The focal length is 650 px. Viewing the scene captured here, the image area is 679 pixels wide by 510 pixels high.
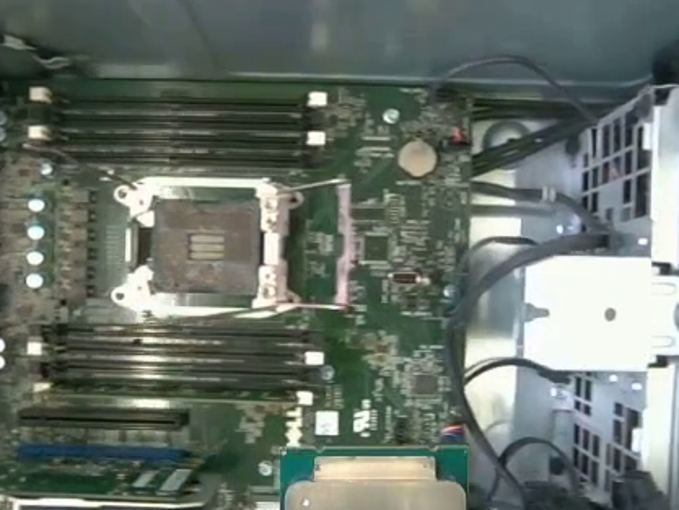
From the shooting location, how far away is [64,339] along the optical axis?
351 millimetres

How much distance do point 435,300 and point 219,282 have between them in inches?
4.70

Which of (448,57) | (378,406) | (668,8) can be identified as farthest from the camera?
(378,406)

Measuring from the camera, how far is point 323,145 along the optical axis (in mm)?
343

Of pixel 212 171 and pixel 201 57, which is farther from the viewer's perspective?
pixel 212 171

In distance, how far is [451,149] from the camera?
357 millimetres

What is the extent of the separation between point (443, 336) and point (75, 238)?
0.21m

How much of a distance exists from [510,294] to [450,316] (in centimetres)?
5.9

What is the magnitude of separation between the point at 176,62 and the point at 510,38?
0.553ft

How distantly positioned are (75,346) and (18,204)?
8.6 centimetres

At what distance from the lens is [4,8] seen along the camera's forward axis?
0.28 metres

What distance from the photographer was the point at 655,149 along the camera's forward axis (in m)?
0.28

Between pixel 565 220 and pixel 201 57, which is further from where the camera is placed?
pixel 565 220

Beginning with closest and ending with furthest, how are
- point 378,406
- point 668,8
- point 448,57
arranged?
point 668,8
point 448,57
point 378,406

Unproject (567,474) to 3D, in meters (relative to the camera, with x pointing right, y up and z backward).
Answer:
(0.129, -0.125, -0.357)

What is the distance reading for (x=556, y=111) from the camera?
0.37m

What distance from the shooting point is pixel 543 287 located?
10.70 inches

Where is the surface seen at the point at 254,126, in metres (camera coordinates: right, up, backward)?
(-0.046, 0.070, -0.358)

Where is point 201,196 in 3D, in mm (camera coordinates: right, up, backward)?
(-76, 32, -357)

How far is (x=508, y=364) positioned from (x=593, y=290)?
0.10 metres

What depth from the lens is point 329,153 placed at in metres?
0.36

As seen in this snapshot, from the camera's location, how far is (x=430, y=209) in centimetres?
35.7
